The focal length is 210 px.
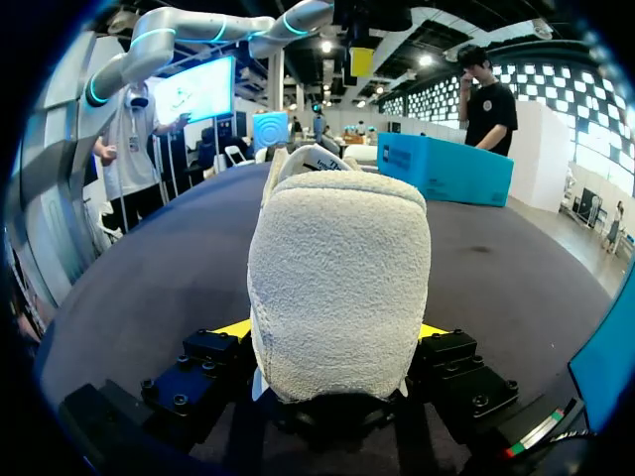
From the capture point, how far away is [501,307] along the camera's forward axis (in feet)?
0.49

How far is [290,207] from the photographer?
0.210 feet

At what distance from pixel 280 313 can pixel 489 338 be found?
16.8cm

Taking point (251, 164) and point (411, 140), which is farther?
point (251, 164)

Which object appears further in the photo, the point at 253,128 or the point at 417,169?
the point at 253,128

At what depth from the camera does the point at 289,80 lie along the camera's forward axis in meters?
5.27

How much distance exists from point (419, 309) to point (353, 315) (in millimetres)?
24

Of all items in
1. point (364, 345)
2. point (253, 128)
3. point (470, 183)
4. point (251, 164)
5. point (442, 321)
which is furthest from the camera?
point (253, 128)

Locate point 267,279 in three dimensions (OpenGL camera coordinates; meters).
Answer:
(-0.020, -0.011, -0.064)

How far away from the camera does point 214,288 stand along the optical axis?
178 mm

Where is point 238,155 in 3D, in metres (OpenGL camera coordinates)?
(-1.709, 1.637, -3.345)

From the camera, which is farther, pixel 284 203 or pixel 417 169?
pixel 417 169

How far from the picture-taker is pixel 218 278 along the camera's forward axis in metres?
0.19

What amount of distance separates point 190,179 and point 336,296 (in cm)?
341.4

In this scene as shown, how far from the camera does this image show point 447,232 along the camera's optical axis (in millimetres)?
285

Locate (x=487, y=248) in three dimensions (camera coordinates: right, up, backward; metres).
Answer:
(0.230, -0.007, -0.245)

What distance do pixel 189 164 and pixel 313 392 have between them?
3635 mm

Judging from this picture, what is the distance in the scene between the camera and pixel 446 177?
38.7 cm

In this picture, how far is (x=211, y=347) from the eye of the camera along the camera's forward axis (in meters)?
0.07

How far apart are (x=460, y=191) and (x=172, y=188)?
296.7 cm

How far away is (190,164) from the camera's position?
8.572 feet

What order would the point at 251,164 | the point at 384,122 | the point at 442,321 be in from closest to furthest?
the point at 442,321 < the point at 251,164 < the point at 384,122

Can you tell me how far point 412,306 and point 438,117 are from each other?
22.966 feet
